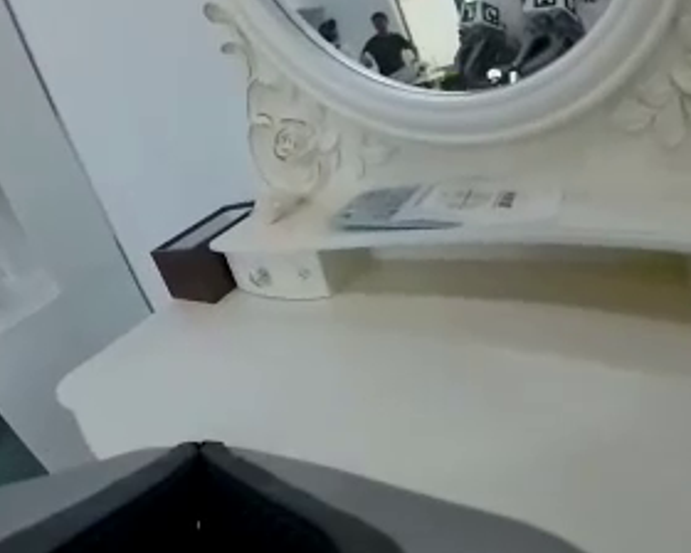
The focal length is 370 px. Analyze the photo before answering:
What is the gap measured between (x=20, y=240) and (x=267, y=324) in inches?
53.19

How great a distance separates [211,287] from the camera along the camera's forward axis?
524 millimetres

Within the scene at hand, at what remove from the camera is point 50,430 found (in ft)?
2.602

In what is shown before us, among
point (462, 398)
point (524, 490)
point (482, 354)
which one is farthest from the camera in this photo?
point (482, 354)

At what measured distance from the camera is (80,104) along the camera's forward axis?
2.320ft

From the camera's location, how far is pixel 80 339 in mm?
871

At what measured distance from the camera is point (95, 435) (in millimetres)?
320

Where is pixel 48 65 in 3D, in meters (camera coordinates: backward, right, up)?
(-0.676, -0.737, 0.578)

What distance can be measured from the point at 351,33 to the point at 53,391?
110.5 centimetres

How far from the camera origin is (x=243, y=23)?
40.7 cm

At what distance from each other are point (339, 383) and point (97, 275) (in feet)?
3.005

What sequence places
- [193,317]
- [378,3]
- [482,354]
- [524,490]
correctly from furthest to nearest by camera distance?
[193,317] → [378,3] → [482,354] → [524,490]

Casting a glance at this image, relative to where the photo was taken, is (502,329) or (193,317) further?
(193,317)

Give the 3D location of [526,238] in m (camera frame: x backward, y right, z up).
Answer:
(-0.313, 0.149, 0.030)

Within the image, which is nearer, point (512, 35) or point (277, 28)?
point (512, 35)

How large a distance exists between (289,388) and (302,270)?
0.528ft

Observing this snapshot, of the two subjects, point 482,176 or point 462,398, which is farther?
point 482,176

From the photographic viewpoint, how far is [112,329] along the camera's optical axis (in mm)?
961

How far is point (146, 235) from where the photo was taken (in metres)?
0.873

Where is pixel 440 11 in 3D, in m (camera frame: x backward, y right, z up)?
(-0.355, 0.116, 0.269)

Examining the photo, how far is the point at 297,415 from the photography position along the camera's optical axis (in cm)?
31.3

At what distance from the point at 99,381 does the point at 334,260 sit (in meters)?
0.351

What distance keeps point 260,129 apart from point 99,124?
0.534 m
